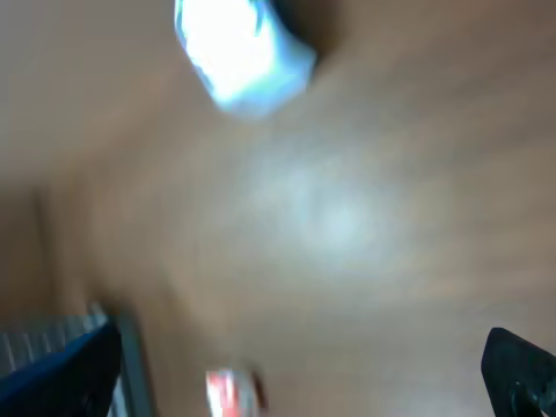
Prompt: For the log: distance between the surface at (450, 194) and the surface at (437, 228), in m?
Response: ~0.03 metres

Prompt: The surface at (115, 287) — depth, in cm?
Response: The depth is 71 centimetres.

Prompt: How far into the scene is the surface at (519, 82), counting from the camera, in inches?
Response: Somewhere near 10 inches.

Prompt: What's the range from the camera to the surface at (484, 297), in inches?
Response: Close to 11 inches.

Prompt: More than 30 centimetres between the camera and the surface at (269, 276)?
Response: yes

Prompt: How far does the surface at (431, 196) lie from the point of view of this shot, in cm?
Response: Roughly 30 centimetres.

